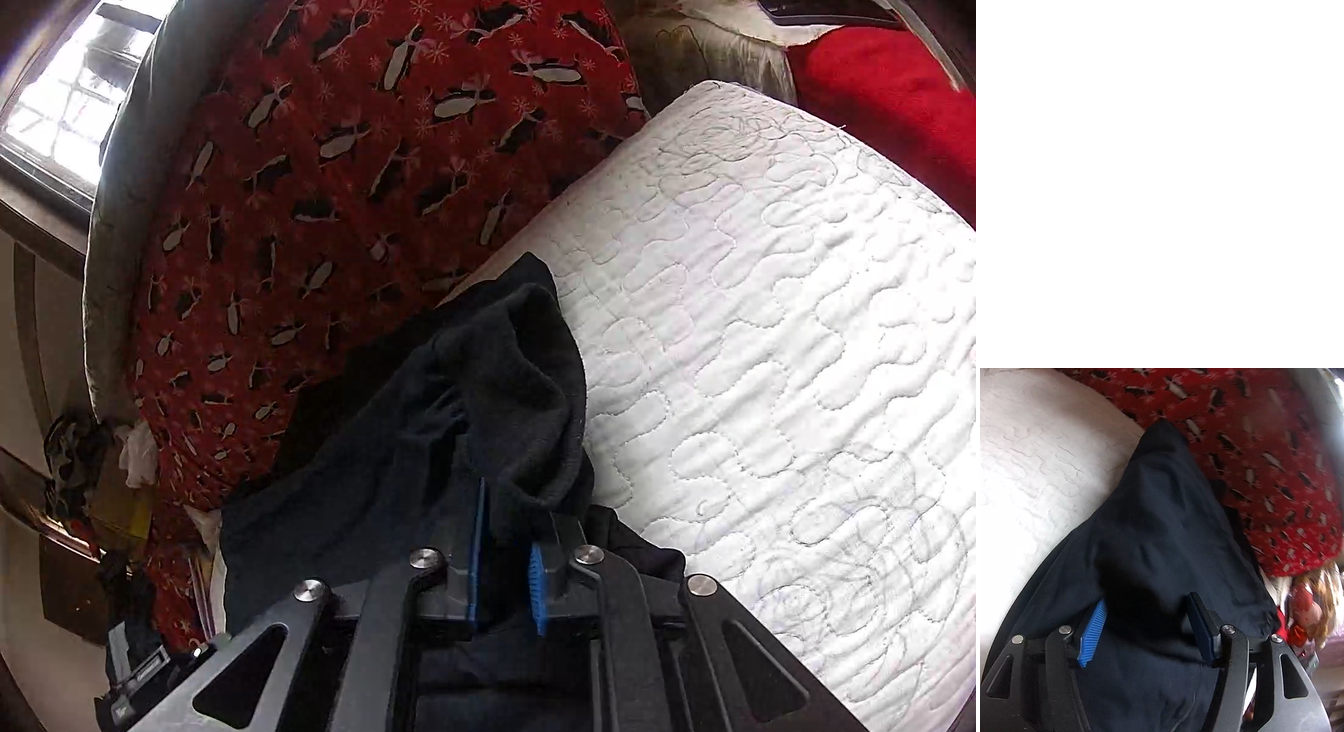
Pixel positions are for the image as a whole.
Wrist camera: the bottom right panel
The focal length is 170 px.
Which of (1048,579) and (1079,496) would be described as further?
(1079,496)

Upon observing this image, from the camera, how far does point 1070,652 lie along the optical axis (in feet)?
0.185

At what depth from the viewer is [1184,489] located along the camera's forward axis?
15.8 cm

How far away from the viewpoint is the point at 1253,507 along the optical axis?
345 millimetres

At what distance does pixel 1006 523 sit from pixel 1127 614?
0.122 m

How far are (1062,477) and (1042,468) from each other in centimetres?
2.4

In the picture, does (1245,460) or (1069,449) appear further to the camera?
(1245,460)

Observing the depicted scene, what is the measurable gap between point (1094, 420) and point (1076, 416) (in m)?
0.027

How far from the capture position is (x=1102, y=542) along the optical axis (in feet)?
0.389

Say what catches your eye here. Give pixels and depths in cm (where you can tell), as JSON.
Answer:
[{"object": "dark navy garment", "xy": [1155, 524], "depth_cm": 12.3}, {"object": "white quilted mattress", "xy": [1001, 465]}, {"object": "red penguin-print blanket", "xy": [1253, 452], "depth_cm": 24.5}]

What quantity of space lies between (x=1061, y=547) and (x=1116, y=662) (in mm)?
110

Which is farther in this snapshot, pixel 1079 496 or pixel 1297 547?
pixel 1297 547

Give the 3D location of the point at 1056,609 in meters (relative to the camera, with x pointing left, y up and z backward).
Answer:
(0.072, -0.041, -0.097)

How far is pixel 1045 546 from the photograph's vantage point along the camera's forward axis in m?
0.112

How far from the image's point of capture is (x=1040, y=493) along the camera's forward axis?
11.5 cm

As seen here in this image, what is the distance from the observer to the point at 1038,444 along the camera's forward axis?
0.383ft

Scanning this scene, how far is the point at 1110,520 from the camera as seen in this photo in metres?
0.125

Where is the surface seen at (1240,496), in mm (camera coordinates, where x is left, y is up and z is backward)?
(-169, 116, -333)
